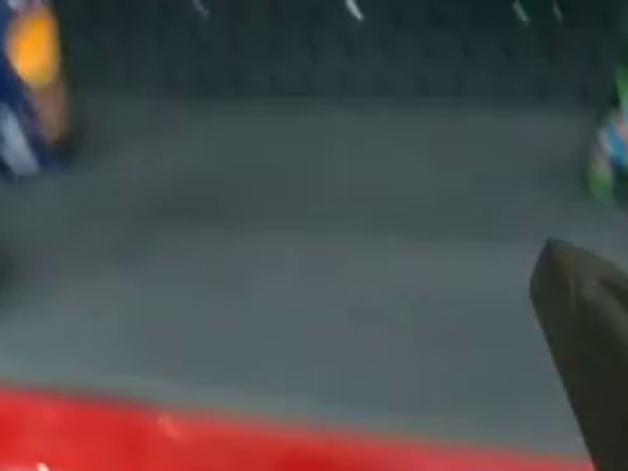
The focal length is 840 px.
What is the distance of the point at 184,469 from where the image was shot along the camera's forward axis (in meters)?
0.370

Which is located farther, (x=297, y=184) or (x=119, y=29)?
(x=119, y=29)

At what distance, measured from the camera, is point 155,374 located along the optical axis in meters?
0.384

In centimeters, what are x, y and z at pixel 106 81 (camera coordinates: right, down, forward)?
(-14.8, -11.1, 60.7)

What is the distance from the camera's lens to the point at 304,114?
0.597 meters

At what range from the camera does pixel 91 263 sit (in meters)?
0.448

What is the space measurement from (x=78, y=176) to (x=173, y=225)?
8.2 centimetres

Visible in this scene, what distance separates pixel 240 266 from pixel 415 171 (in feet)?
0.468

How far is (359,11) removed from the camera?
0.582 metres

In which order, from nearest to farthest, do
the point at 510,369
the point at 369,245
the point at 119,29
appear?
the point at 510,369 < the point at 369,245 < the point at 119,29

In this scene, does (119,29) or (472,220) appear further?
(119,29)

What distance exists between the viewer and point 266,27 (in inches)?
23.24

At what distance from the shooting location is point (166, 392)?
1.229ft

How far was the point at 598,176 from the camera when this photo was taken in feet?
1.714

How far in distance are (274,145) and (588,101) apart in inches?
8.05

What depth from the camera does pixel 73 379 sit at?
376mm

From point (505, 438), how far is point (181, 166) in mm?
266

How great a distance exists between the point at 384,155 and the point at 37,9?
0.228 metres

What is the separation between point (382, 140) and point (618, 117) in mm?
137

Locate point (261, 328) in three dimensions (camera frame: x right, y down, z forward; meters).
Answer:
(-0.026, 0.045, 0.416)

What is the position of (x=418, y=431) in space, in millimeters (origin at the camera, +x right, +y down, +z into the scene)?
(42, 82, 369)

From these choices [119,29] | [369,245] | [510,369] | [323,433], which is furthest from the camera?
[119,29]

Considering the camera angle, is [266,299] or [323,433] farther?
[266,299]
